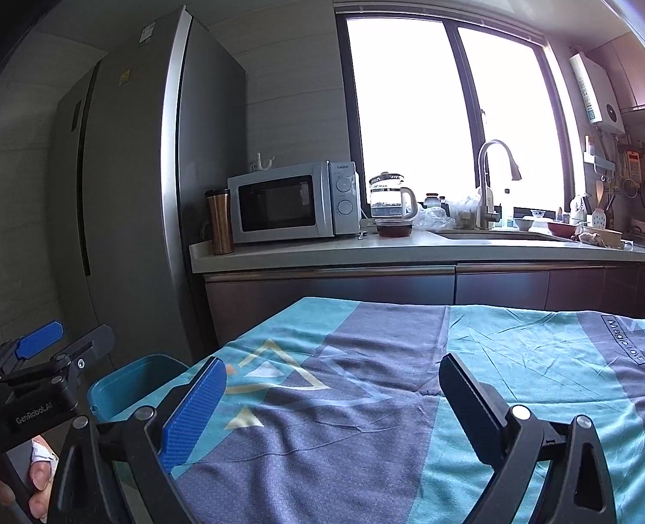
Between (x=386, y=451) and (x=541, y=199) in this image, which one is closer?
(x=386, y=451)

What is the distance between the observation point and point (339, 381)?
268 mm

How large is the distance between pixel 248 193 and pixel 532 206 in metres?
1.49

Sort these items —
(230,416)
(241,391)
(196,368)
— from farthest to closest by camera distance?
(196,368) > (241,391) > (230,416)

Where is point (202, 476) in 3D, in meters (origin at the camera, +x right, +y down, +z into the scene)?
(-0.098, 0.165, 0.139)

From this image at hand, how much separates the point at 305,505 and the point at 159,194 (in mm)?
748

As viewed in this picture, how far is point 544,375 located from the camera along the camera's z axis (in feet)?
0.66

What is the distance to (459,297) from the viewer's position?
24.99 inches

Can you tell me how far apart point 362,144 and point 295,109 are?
0.39 m

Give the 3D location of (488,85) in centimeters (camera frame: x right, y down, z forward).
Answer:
(95.0, -107.4, 105.4)

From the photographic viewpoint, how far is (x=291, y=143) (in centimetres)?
116.8

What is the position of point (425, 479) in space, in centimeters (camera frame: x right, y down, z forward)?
(7.3, 15.4, 12.9)

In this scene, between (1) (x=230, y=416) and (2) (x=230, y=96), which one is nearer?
(1) (x=230, y=416)

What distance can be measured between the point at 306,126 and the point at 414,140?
55.4cm

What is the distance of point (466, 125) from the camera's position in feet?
3.72

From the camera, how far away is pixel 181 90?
24.75 inches

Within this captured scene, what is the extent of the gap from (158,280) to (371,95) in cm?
130.8

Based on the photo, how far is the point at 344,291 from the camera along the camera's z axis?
2.233ft

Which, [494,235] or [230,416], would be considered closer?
[230,416]

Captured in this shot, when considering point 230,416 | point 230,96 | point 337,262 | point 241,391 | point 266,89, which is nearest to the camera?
point 230,416

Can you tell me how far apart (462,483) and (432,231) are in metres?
1.01

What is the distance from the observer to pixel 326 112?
1.12 metres

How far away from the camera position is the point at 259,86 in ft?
3.67
